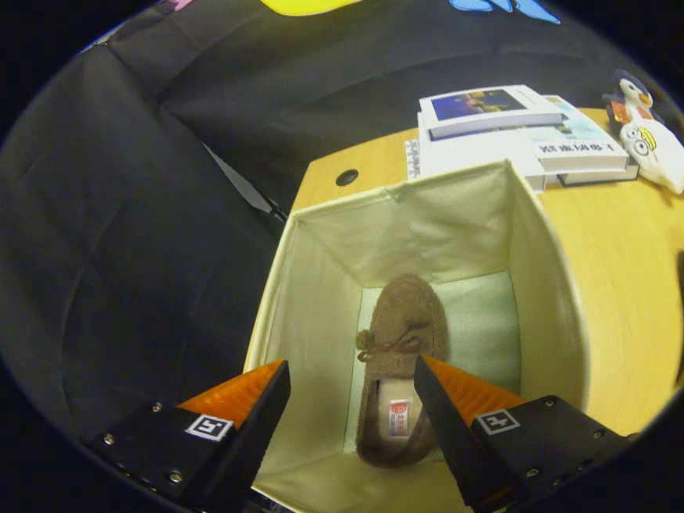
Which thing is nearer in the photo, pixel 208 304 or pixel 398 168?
pixel 398 168

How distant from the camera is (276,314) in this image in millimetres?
188

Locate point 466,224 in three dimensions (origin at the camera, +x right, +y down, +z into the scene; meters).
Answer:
(0.107, -0.032, 0.201)

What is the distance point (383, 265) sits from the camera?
282mm

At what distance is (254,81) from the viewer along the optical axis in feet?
1.668

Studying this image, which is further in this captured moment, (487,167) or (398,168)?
(398,168)

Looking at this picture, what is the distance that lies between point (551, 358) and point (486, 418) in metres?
0.088

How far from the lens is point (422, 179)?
0.177 metres

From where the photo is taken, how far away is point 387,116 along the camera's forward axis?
0.588 meters

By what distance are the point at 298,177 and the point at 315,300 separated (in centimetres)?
71.9

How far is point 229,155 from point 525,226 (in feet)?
2.947

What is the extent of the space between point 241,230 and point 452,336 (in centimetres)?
77.2

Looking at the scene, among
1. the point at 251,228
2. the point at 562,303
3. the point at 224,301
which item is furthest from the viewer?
the point at 251,228

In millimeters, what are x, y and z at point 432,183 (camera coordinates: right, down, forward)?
(67, -63, 177)

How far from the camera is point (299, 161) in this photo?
77.7 centimetres

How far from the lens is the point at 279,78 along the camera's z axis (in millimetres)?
504

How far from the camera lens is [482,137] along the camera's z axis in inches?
11.86

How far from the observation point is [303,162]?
2.549 feet

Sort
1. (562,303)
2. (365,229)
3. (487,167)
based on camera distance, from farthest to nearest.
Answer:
1. (365,229)
2. (487,167)
3. (562,303)

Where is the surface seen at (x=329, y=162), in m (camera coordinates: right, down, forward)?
(-0.037, -0.297, 0.659)

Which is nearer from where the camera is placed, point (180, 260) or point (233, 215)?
point (180, 260)

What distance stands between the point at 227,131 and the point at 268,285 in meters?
0.750

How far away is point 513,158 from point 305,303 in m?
0.321
